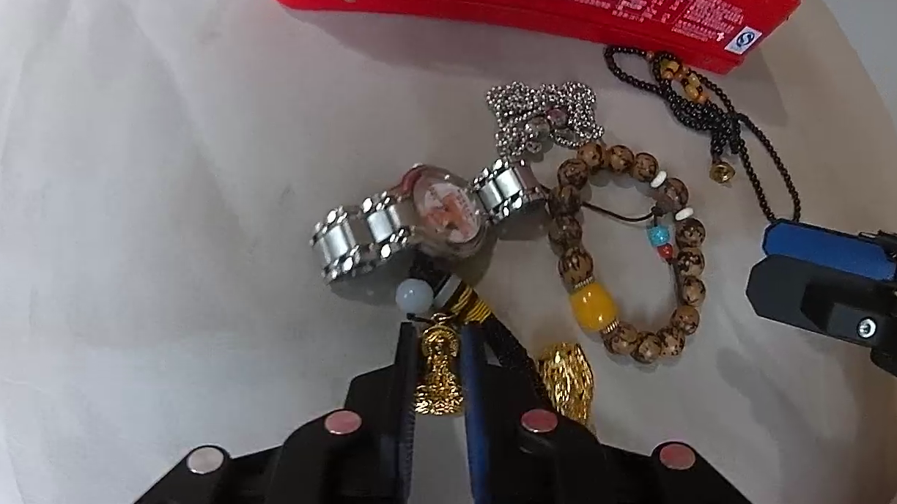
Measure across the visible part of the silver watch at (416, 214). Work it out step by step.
Real size ≈ 7.1 cm
Endpoints: (314, 233), (545, 192)
Size in the image = √((545 - 314)² + (233 - 192)²) = 235 px
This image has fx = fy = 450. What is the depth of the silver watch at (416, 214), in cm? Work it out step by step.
Distance from the camera = focal length · real size / size in the image = 450 · 7.1 / 235 = 13.6 cm
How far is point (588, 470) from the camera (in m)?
0.064
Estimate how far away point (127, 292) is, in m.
0.108
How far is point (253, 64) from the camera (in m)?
0.144
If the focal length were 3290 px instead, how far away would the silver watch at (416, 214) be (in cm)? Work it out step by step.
Distance from the camera = focal length · real size / size in the image = 3290 · 7.1 / 235 = 99.4 cm
